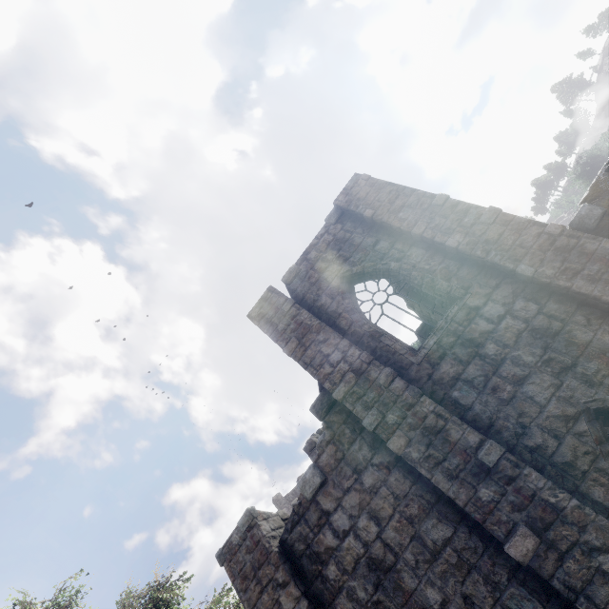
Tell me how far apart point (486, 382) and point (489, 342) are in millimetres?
873

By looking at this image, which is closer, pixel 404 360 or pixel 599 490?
pixel 599 490

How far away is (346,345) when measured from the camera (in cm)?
777

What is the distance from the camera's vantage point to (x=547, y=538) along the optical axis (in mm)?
4852

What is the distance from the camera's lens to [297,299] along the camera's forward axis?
377 inches

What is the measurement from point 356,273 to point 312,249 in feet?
6.24

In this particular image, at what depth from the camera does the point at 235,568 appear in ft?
23.0

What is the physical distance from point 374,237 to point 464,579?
7.84m

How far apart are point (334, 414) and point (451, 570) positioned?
3.49 m

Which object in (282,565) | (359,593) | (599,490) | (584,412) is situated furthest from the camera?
(282,565)

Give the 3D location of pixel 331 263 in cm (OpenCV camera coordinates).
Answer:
(85, -129, 949)

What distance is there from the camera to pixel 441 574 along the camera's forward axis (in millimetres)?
5527

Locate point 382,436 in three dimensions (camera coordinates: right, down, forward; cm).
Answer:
(166, 283, 653)

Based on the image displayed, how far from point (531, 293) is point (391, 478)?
4985 mm

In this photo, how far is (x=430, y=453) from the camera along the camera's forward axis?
6.00 m

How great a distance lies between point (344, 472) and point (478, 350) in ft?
13.2

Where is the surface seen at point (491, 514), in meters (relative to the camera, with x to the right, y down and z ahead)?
(3.23, 3.62, 5.26)

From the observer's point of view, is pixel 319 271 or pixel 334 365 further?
pixel 319 271

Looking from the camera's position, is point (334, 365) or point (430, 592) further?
point (334, 365)

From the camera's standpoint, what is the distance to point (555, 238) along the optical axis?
6.54m

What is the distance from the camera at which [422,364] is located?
705 centimetres

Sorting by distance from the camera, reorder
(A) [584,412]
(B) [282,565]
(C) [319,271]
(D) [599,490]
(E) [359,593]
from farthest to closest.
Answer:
(C) [319,271] → (B) [282,565] → (E) [359,593] → (A) [584,412] → (D) [599,490]

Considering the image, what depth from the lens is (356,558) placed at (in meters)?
6.20
